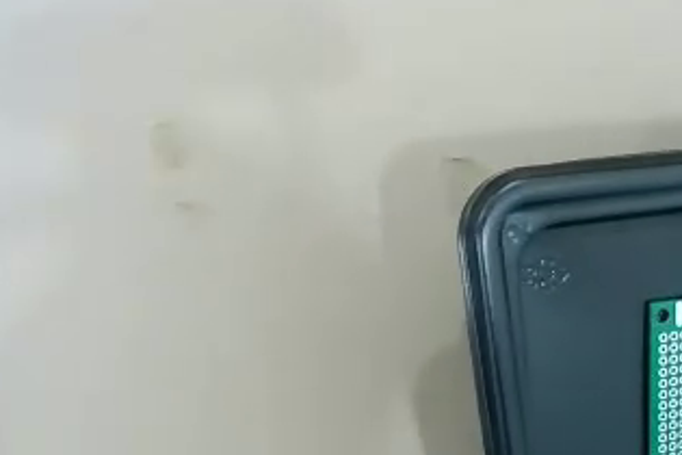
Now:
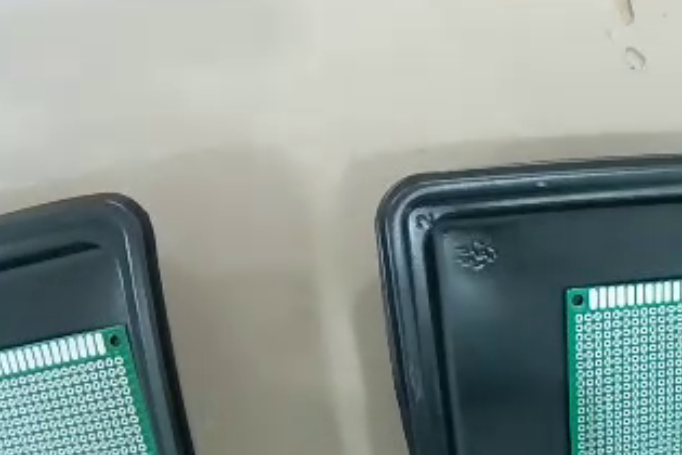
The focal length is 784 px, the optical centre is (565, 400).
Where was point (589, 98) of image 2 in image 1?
[146, 275]
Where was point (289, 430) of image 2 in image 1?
out of view
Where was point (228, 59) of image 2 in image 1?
out of view
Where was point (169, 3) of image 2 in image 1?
out of view
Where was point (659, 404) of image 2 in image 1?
moved
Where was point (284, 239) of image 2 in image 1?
out of view
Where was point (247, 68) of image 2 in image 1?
out of view
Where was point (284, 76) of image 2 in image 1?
out of view
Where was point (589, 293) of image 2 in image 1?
moved
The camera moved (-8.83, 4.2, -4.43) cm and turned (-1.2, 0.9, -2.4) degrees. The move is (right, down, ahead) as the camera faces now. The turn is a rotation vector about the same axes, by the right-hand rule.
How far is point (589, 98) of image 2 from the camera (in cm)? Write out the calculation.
Match in image 1: (146, 275)
Lens distortion: too large to triangulate
Estimated depth ≈ 17.9 cm
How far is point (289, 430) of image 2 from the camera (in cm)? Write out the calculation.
Match in image 1: out of view, so can't triangulate
Estimated depth ≈ 18.6 cm
